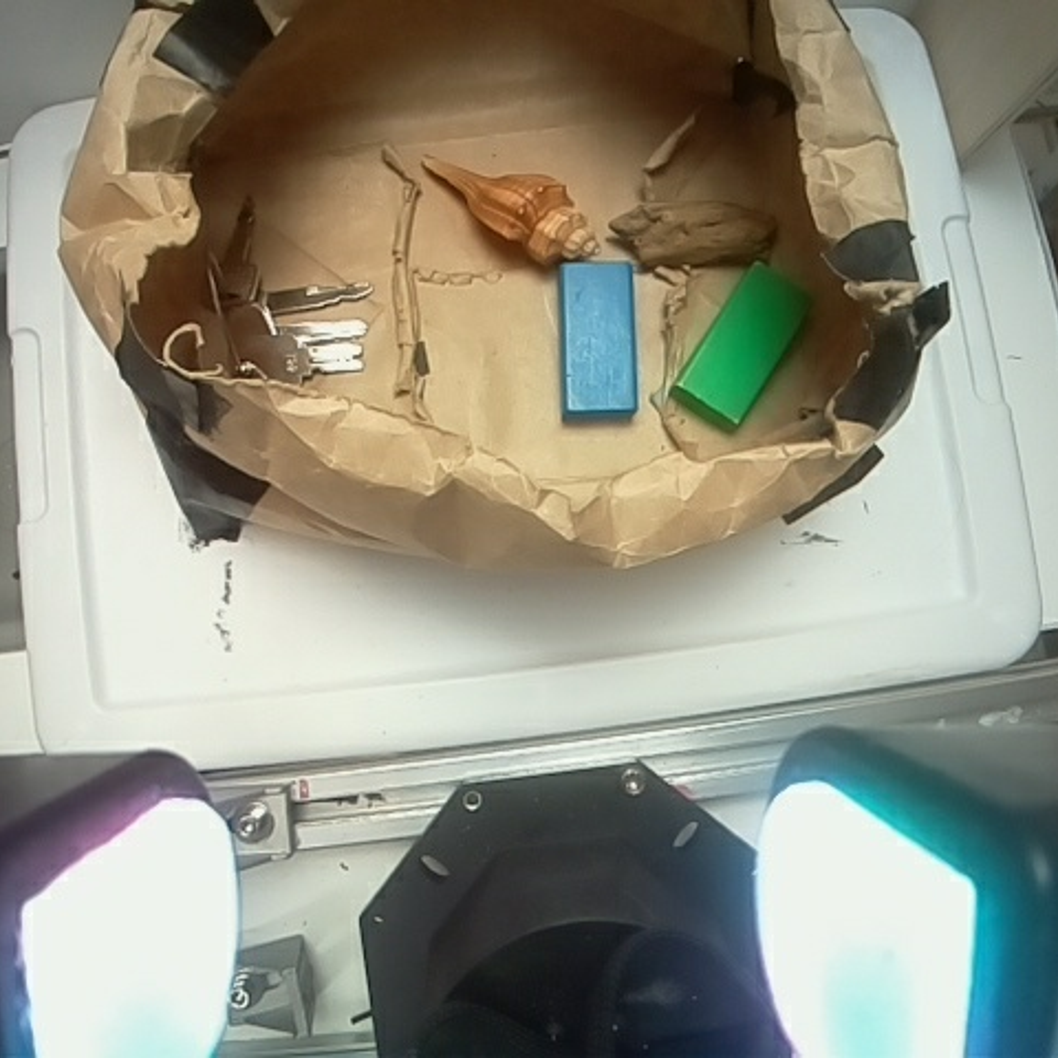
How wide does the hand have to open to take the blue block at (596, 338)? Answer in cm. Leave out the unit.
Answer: 3
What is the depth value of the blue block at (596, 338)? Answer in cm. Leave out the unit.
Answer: 29
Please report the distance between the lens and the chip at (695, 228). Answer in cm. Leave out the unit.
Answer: 29
